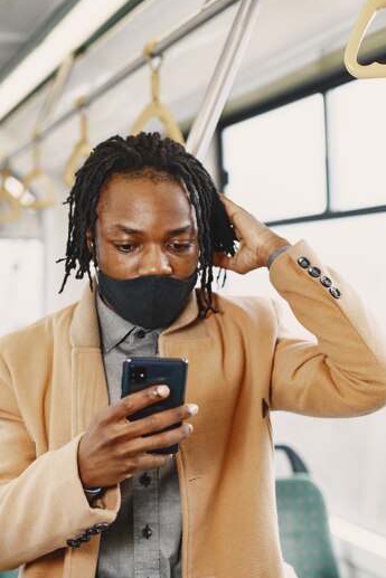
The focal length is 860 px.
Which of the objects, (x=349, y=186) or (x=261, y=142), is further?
(x=261, y=142)

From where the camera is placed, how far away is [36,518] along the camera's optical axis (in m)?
1.26

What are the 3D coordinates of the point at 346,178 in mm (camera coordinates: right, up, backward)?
(548, 396, -3100)

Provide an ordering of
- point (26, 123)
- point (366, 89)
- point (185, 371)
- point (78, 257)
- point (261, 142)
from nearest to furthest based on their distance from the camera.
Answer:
point (185, 371) < point (78, 257) < point (366, 89) < point (261, 142) < point (26, 123)

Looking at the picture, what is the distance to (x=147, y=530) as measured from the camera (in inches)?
52.8

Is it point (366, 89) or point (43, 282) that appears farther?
point (43, 282)

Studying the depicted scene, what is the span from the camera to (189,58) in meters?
3.86

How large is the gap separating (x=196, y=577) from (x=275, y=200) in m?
2.51

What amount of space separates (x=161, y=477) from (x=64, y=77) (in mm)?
3415

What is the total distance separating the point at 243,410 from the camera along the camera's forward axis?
1.44 metres

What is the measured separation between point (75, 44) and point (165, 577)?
10.2 ft

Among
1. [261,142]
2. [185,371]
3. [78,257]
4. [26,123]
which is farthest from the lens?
[26,123]

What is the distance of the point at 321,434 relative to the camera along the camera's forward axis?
11.2 ft

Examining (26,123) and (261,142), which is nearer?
(261,142)

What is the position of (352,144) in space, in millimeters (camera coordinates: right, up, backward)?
(569, 514, -3085)

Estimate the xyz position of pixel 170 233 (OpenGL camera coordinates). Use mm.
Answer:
(-35, 88, -1359)

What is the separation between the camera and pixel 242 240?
153 centimetres

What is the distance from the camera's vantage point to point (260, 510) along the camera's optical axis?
4.53ft

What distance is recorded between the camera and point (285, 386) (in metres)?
1.46

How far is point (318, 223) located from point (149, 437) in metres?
2.22

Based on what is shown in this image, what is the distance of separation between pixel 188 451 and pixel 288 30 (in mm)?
2121

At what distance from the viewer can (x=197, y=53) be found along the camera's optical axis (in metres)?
3.79

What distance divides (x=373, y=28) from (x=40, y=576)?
205 centimetres
